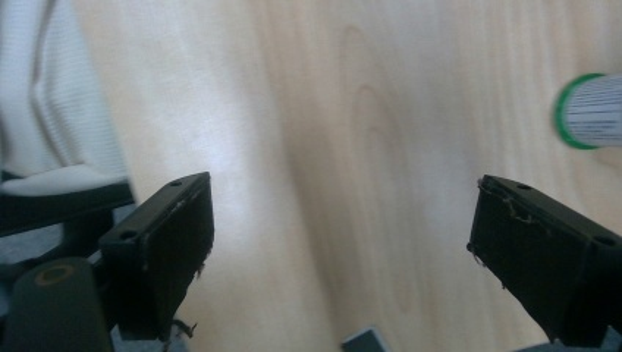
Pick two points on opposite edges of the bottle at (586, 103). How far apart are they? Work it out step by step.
Physical span ~ 3.8 cm
Edge pixels: (586, 75), (586, 148)
Span in the image = 148 - 75 = 73 px
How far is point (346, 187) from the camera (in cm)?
16.7
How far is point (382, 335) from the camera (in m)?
0.180
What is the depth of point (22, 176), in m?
0.233
